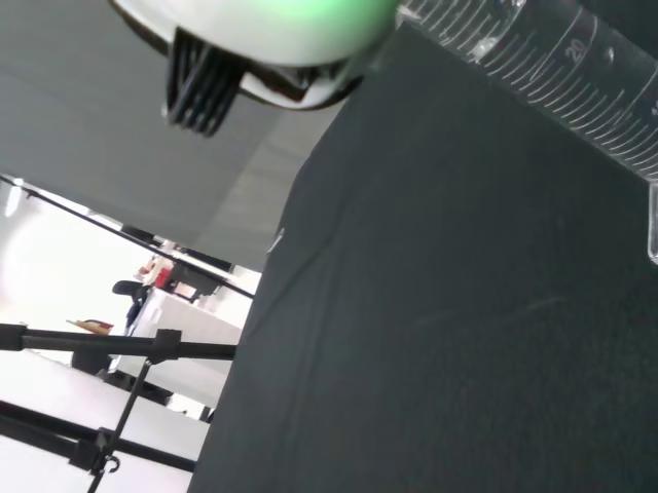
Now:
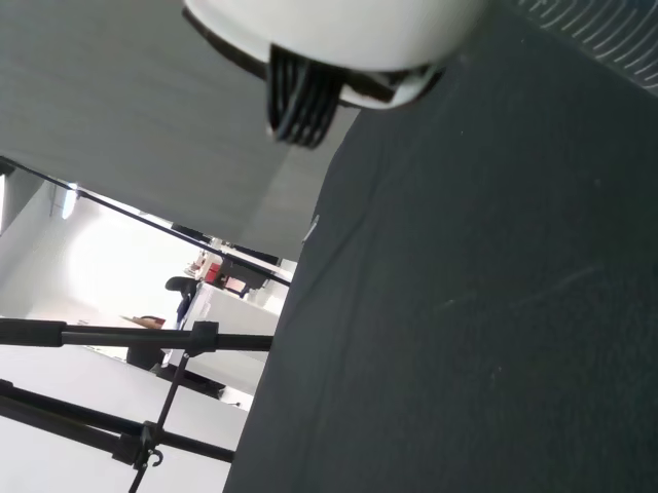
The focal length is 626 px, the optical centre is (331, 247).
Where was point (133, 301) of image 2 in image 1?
[76, 304]
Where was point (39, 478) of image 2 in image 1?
out of view
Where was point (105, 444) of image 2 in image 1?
[61, 449]
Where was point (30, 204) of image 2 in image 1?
out of view
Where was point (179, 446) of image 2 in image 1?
[134, 453]
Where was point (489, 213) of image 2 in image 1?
[460, 240]
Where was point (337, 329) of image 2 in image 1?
[307, 341]
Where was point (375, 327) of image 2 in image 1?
[347, 341]
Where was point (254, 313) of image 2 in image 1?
[206, 320]
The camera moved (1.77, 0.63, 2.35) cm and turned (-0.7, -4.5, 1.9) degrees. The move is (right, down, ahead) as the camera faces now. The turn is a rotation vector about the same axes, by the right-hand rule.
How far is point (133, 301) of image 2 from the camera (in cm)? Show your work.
In image 1: (76, 304)
Lens distortion: small
Corrected for the turn = (76, 304) rotated by (0.7, 4.5, -1.9) degrees = (134, 302)
Parallax in x = 134 - 133 = 1 px, too small to triangulate
Depth by eye ≈ 651.3 cm
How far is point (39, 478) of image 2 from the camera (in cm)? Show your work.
In image 1: out of view, so can't triangulate
Depth by eye ≈ 162.4 cm
